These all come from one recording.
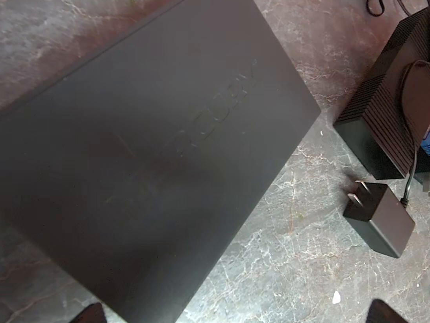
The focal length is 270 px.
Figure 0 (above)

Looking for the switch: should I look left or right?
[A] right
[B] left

B

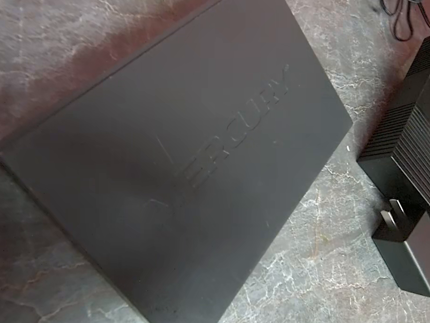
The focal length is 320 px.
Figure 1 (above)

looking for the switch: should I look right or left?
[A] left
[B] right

B

